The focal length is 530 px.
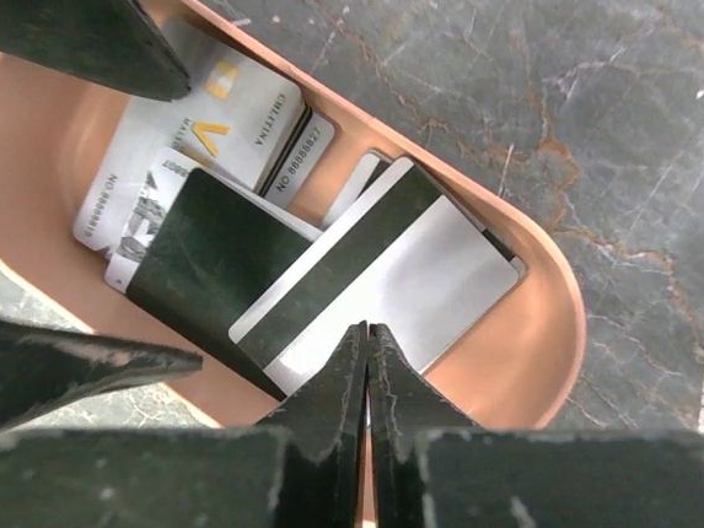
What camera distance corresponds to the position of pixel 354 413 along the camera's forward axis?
0.084 metres

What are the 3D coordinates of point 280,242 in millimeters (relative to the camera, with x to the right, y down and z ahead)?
(-23, -7, 178)

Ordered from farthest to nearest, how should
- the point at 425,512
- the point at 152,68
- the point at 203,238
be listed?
the point at 203,238 > the point at 152,68 > the point at 425,512

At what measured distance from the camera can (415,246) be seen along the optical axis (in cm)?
17.0

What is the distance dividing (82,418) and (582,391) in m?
0.196

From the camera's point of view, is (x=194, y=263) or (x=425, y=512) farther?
(x=194, y=263)

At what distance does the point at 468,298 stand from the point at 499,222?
27 millimetres

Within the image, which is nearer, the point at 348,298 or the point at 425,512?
the point at 425,512

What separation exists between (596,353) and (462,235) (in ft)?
0.199

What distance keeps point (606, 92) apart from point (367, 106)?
76 mm

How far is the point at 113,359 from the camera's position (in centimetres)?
10.9

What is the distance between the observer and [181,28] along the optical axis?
17.6 cm

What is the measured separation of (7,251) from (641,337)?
0.673 feet

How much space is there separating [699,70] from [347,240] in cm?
11.9

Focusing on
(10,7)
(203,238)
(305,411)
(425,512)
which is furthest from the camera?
(203,238)

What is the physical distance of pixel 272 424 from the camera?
79mm

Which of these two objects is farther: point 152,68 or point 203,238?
point 203,238

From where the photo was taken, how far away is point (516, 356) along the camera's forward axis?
170 millimetres

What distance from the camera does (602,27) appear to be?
161 millimetres

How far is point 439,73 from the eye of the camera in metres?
0.174

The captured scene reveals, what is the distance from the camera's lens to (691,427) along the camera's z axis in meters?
0.168

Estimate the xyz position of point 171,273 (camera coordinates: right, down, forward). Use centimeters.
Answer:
(-6.2, 0.3, 18.5)

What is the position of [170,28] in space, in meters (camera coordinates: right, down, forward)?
(-0.059, -0.077, 0.177)
